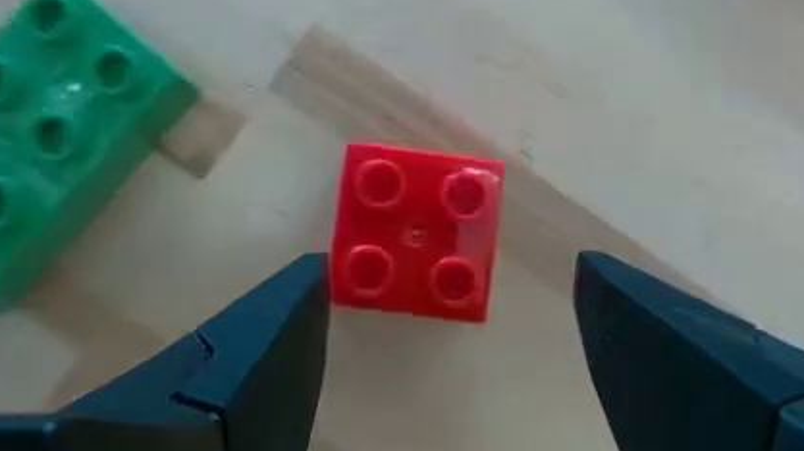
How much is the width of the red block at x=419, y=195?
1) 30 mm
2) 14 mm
1) 30 mm
